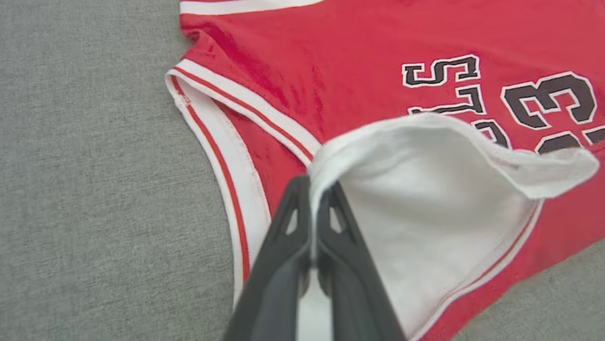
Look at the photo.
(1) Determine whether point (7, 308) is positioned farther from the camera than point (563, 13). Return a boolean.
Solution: False
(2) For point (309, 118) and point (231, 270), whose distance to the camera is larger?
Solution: Point (309, 118)
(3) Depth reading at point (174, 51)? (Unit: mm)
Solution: 244 millimetres
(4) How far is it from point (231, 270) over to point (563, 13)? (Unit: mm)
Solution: 381 millimetres
